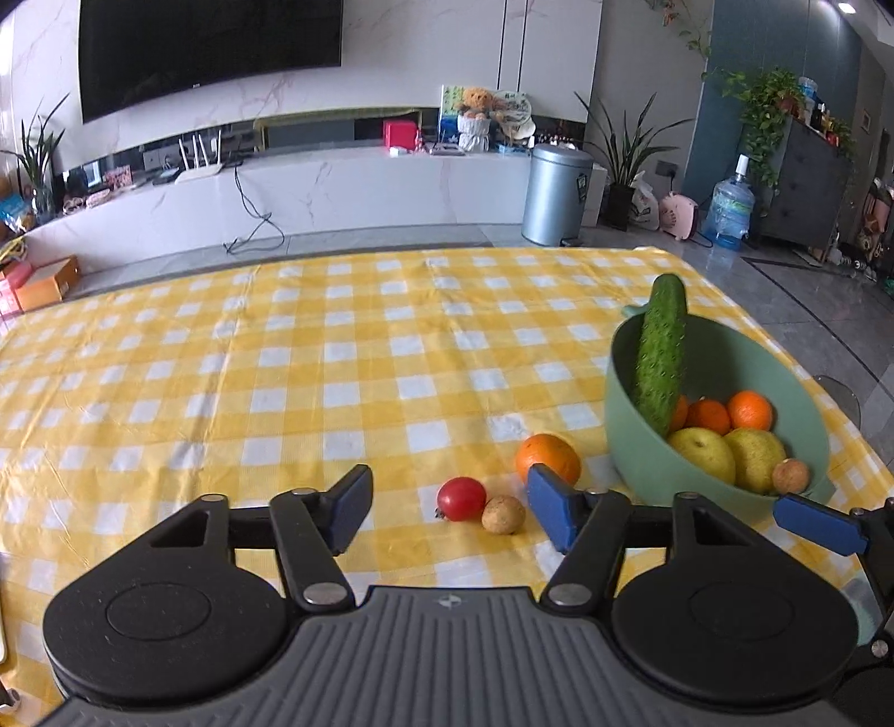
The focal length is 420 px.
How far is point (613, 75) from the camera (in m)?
1.60
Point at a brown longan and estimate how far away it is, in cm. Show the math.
Pixel: (503, 514)
Edge pixels: (481, 515), (526, 515)
Span in pixels = 526 - 481 = 45 px
Actual span ≈ 2.7 cm
Distance = focal length × actual span / span in pixels = 420 × 2.7 / 45 = 25.2 cm
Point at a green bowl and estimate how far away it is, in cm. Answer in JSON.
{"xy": [621, 414], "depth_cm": 24.3}
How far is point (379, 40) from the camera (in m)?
1.32
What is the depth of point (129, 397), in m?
0.31
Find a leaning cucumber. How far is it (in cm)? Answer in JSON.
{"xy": [661, 358], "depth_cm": 26.1}
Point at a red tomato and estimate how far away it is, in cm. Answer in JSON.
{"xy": [460, 499], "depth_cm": 24.7}
